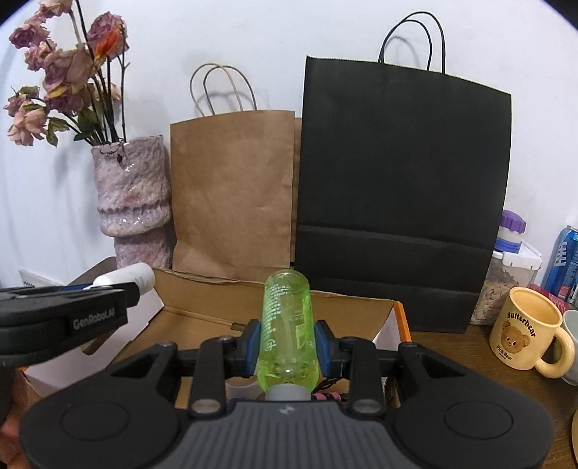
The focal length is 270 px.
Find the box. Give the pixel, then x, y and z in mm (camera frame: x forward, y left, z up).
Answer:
(199, 316), at (338, 119, -107)

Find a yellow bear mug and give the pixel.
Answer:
[526,334]

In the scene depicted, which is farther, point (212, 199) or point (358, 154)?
point (212, 199)

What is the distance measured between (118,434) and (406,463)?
57mm

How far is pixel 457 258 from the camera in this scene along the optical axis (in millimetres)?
288

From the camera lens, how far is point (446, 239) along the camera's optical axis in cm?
28.6

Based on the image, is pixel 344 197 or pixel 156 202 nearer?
pixel 344 197

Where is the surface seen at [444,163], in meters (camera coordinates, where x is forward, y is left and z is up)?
(0.262, -0.171, 0.082)

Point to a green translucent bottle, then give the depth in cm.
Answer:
(287,327), 12.5 cm

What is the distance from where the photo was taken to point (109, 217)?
357mm

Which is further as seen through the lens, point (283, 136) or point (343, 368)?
point (283, 136)

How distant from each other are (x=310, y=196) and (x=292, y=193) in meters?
0.06

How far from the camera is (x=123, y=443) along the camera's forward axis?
0.111 ft

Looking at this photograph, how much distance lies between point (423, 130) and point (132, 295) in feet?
1.03

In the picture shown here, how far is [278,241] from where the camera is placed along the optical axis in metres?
0.37

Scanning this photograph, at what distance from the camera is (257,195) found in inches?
14.28

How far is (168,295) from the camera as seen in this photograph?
1.116ft

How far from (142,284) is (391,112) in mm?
297

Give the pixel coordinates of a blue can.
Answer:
(567, 261)

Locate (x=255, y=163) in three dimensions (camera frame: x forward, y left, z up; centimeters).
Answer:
(35.5, 4.4, 9.5)

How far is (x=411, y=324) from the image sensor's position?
326mm

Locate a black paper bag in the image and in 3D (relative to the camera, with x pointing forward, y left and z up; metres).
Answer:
[401, 195], at (0.286, -0.125, 0.046)

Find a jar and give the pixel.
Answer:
[508,276]
